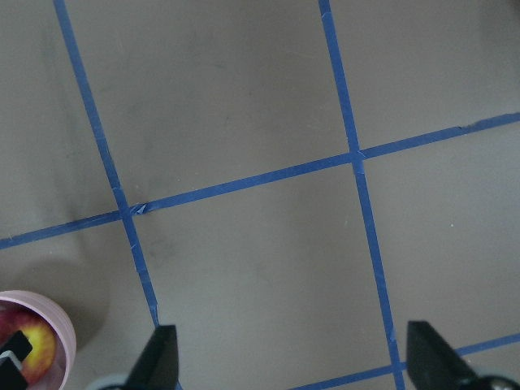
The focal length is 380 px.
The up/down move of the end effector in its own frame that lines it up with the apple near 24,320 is 8 cm down.
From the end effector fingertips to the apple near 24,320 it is 30 cm.
